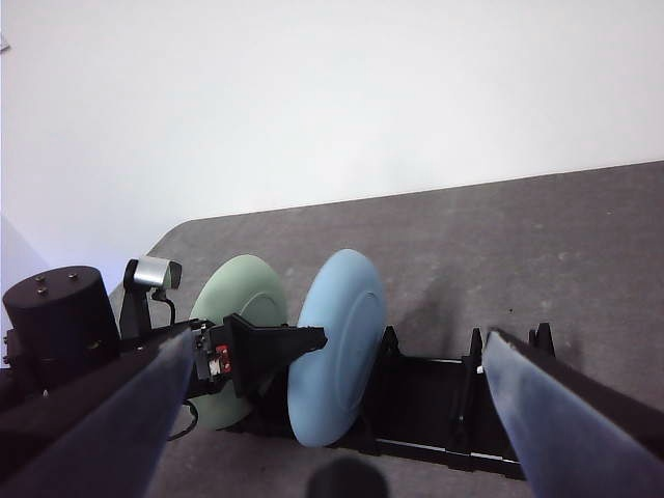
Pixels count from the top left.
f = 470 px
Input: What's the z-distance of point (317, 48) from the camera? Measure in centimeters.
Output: 75.3 centimeters
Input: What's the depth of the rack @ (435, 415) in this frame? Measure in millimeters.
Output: 493 millimeters
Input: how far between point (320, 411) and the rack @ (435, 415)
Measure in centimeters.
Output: 14.7 centimeters
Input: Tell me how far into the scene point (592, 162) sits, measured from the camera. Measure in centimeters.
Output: 72.7 centimeters
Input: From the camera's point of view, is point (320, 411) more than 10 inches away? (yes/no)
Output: yes
